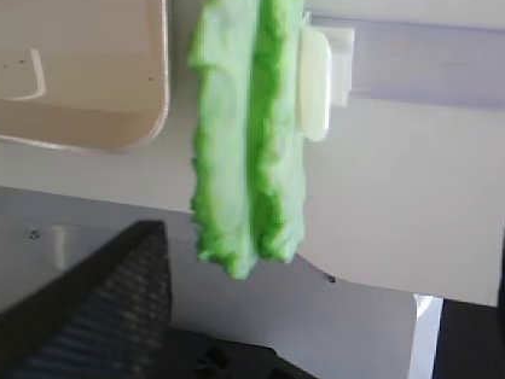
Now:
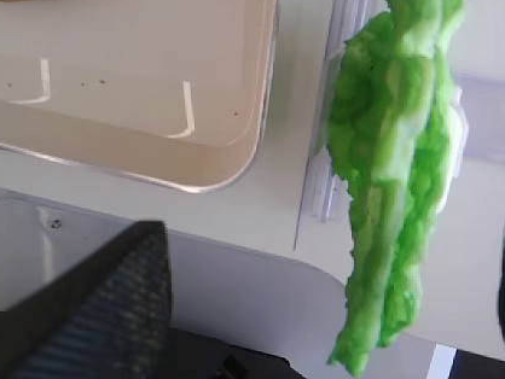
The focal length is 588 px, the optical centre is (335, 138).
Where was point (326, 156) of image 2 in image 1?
hidden
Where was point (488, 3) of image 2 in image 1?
out of view
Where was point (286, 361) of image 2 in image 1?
[273, 350]
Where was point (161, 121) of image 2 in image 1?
[81, 95]
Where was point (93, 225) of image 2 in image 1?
[71, 232]
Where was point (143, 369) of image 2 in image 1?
on the gripper
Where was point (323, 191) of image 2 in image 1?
hidden
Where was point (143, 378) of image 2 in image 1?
on the gripper
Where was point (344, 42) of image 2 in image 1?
out of view
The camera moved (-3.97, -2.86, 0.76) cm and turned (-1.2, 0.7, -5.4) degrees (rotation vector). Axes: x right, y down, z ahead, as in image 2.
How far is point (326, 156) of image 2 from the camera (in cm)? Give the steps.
Match in image 1: hidden, so can't triangulate
Depth ~ 25.4 cm
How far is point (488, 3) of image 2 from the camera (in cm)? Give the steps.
Match in image 1: out of view, so can't triangulate
Depth ~ 22.2 cm
